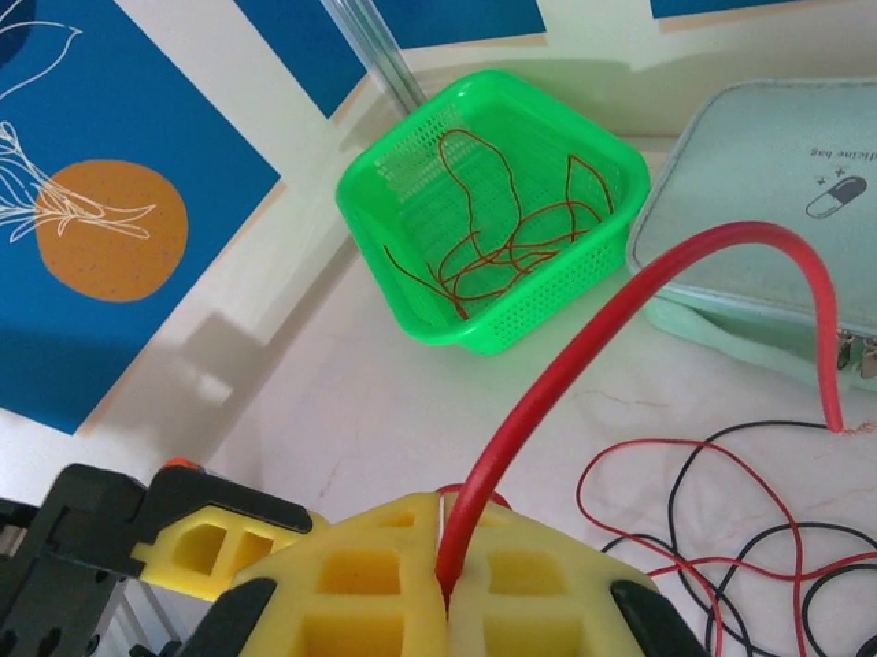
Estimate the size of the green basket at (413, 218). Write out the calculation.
Real size ≈ 26.5 cm
Edge pixels: (380, 287), (600, 129)
Size in the image = sqrt((600 - 380)^2 + (287 - 129)^2) = 271 px
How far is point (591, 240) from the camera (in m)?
0.45
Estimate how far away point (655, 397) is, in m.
0.45
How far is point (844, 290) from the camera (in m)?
0.34
